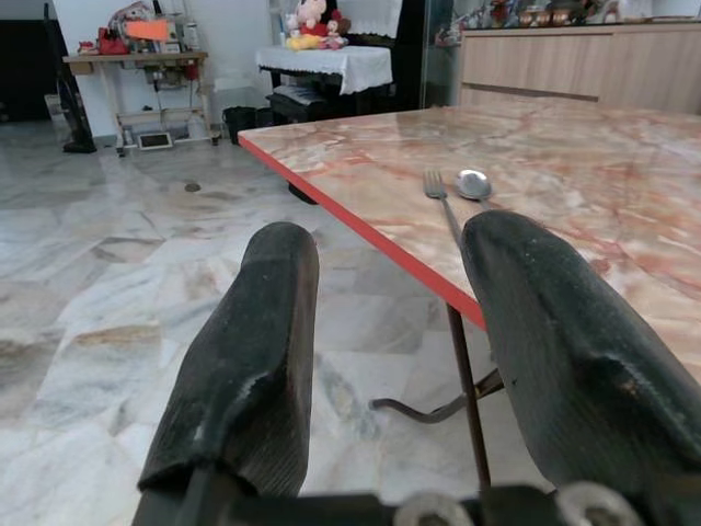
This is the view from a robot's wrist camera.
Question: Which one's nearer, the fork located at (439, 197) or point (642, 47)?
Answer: fork located at (439, 197)

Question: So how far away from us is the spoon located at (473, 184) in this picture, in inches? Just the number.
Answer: 19

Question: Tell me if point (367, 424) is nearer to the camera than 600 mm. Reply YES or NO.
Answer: NO.

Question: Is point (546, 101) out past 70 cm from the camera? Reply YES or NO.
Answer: YES.

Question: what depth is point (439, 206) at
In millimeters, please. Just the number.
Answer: 467

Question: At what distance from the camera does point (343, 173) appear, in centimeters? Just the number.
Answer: 58

